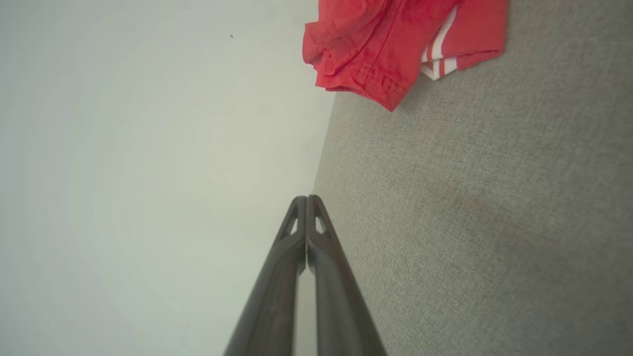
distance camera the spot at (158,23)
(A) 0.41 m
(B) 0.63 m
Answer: (A) 0.41 m
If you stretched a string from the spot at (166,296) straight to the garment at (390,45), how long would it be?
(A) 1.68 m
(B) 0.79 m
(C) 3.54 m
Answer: (B) 0.79 m
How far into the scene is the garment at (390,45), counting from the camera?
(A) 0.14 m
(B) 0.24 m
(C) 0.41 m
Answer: (A) 0.14 m
